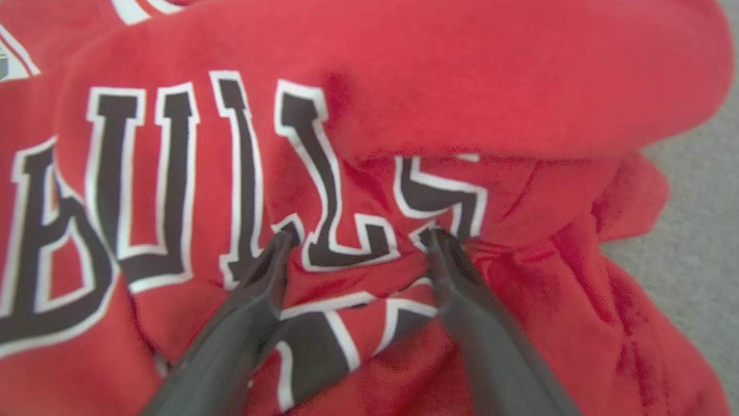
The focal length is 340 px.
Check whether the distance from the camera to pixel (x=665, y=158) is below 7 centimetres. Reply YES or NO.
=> NO.
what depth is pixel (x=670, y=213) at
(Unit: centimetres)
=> 9.8 centimetres.
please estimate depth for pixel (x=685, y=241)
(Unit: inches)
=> 3.7 inches.
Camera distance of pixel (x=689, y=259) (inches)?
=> 3.6 inches.
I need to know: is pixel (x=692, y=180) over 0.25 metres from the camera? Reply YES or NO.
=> NO.
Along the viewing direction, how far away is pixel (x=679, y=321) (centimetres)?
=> 8.4 centimetres.
